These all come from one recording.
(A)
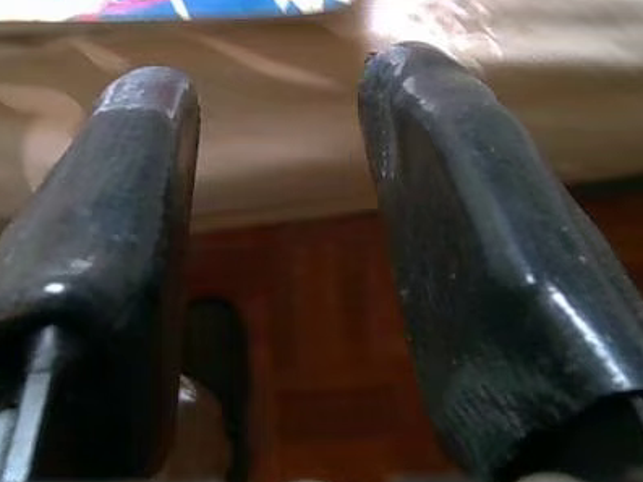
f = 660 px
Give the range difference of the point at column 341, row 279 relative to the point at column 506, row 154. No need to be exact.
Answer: The point at column 341, row 279 sits 0.68 m further back.
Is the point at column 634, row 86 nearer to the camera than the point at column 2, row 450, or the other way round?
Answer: That's the point at column 2, row 450.
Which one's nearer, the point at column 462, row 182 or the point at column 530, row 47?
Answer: Looks like the point at column 462, row 182.
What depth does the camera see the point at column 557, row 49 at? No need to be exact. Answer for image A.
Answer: Estimated at 0.28 m.
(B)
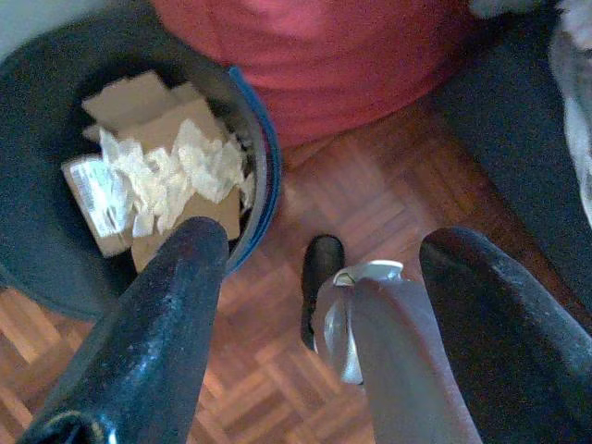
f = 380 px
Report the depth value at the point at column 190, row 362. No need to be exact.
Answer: The depth is 0.07 m.
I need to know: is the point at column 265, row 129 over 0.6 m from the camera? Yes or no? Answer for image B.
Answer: No.
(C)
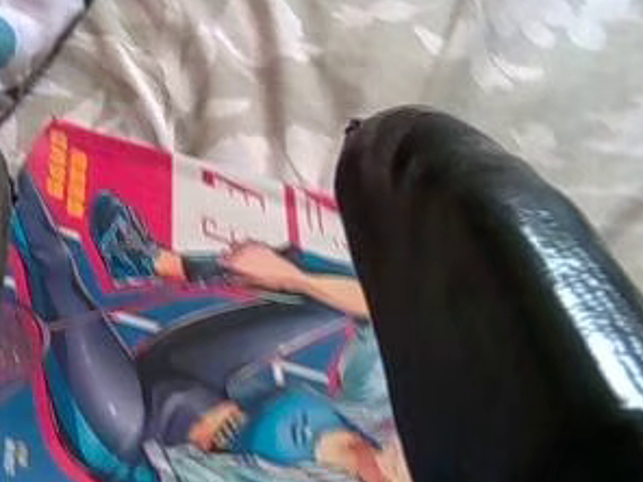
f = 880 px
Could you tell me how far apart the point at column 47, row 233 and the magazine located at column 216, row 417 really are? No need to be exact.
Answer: Around 0.10 m.
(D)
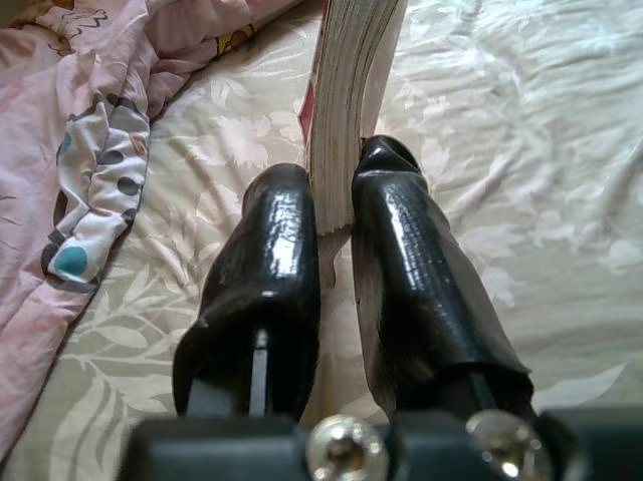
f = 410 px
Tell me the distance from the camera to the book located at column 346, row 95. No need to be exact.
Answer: Roughly 0.08 m from the viewpoint.
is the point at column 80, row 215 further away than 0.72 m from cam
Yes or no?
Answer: No.
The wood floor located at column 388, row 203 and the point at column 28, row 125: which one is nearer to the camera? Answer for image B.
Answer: The point at column 28, row 125 is nearer.
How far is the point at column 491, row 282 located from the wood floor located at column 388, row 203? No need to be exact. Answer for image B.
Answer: approx 0.60 m
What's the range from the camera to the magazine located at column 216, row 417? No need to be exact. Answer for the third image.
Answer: I'd estimate 0.28 m.
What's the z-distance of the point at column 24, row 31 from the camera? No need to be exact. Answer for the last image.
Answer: Roughly 0.67 m from the viewpoint.
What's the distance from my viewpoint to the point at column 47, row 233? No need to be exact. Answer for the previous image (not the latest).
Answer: Roughly 0.31 m.
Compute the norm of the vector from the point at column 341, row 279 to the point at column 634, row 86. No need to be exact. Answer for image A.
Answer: My estimate is 0.48 m.
